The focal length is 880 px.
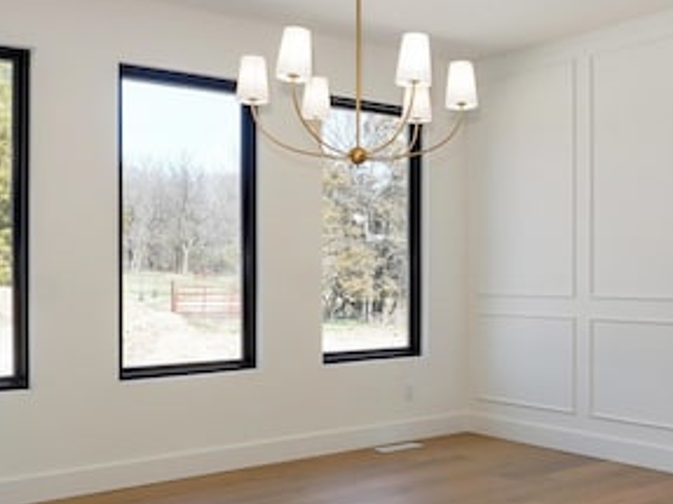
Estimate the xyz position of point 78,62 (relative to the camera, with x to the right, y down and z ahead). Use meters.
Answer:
(-1.34, -1.00, 4.89)

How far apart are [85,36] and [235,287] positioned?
1.64 metres

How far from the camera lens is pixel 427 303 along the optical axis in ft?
20.4

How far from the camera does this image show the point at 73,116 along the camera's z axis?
486 cm

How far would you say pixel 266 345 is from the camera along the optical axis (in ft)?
18.0

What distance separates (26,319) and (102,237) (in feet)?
1.85

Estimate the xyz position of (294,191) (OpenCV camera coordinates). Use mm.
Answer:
(-249, -381, 5619)

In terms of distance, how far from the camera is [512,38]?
5700 mm

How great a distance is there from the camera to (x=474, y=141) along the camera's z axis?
20.9ft

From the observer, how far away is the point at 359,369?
5859 millimetres

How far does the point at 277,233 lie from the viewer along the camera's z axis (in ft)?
18.2

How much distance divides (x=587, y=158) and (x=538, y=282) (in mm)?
916

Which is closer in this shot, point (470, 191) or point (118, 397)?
point (118, 397)

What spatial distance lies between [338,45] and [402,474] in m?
2.76

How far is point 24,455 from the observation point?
4.69 m

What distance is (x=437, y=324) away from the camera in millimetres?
6239

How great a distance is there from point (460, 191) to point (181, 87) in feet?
7.10

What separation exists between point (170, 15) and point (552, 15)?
2208 millimetres

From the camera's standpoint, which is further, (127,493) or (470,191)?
(470,191)

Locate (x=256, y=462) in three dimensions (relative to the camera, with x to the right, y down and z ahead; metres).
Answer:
(-0.46, 1.27, 5.38)

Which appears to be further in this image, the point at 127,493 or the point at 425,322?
the point at 425,322
